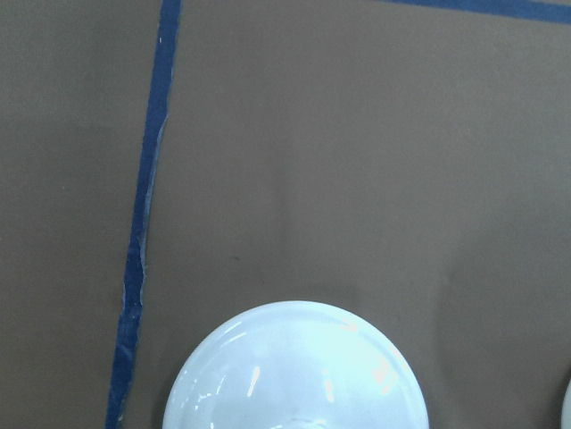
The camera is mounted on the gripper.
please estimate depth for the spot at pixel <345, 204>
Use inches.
7.4 in
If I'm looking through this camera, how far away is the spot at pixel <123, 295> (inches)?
7.1 in
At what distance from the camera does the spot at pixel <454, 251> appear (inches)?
7.4 in
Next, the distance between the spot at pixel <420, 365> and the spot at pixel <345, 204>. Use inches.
3.1 in
